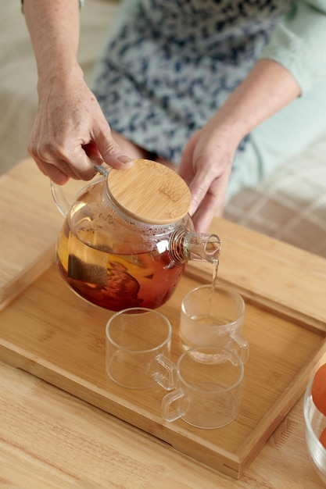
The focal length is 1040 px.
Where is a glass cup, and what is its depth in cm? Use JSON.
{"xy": [205, 387], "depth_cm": 102.0}
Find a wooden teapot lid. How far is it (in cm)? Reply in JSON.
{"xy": [149, 192], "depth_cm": 99.6}
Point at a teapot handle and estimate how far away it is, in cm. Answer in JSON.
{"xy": [62, 195], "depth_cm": 112.2}
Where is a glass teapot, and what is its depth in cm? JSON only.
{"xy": [130, 236], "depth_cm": 100.6}
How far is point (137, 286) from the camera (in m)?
1.031
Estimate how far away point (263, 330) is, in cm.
110.3
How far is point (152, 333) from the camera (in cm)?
107.3
